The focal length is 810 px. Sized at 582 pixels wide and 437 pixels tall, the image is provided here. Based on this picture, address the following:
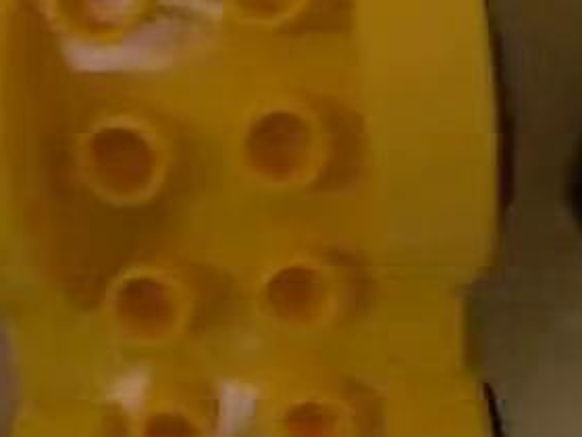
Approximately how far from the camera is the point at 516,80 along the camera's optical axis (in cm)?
10.4

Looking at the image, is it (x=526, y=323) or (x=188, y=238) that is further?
(x=526, y=323)

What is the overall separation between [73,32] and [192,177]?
1.9 centimetres

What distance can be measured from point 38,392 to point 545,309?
6.9 cm

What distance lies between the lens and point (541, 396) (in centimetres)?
11.9

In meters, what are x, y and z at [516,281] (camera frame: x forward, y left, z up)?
(0.113, -0.032, -0.009)

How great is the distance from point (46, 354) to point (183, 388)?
0.052ft

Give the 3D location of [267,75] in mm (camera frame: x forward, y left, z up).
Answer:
(82, 2, 14)

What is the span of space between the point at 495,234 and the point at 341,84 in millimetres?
23

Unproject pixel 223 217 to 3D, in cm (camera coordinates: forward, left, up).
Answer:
(8.7, 0.7, 0.0)

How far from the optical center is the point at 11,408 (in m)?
0.123

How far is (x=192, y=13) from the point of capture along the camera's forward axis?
0.081 meters

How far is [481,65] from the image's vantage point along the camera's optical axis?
0.257 feet

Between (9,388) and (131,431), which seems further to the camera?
(9,388)

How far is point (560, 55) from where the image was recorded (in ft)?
0.335

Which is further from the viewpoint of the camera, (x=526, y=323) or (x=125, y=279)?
(x=526, y=323)

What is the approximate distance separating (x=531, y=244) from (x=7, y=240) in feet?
0.223

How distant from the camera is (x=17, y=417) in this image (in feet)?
0.312

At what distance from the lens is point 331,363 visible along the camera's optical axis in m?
0.092

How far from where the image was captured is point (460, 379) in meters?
0.093

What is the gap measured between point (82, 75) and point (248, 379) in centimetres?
3.8
